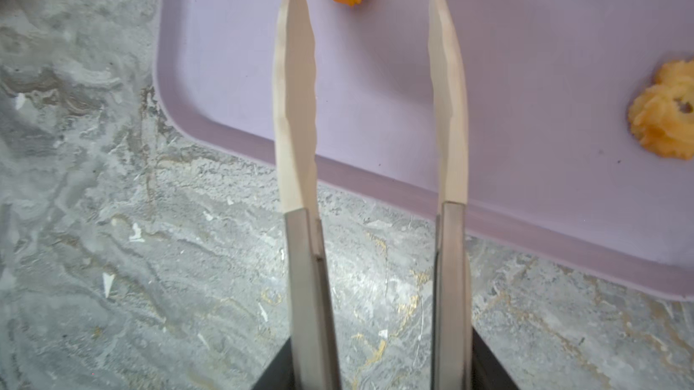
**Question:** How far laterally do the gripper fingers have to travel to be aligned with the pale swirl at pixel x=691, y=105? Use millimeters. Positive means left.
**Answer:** -125

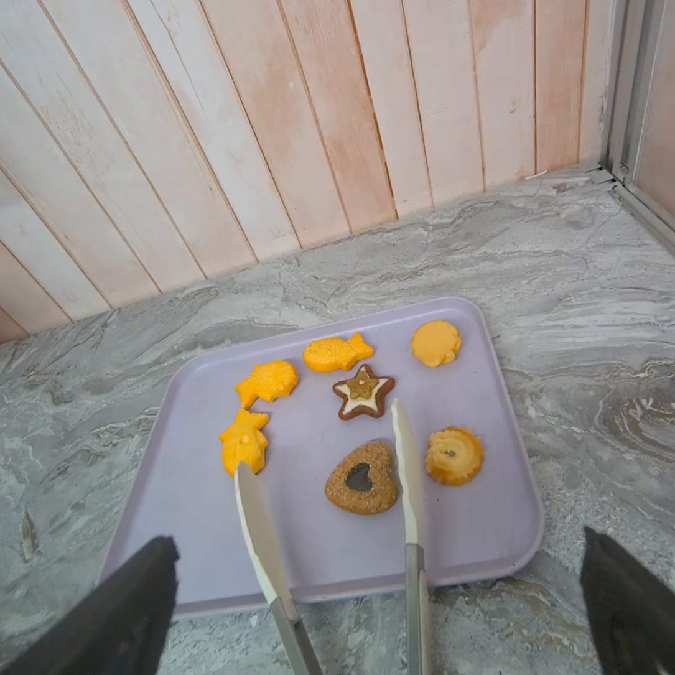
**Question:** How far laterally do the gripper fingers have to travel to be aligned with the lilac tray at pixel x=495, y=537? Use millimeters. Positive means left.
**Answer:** -65

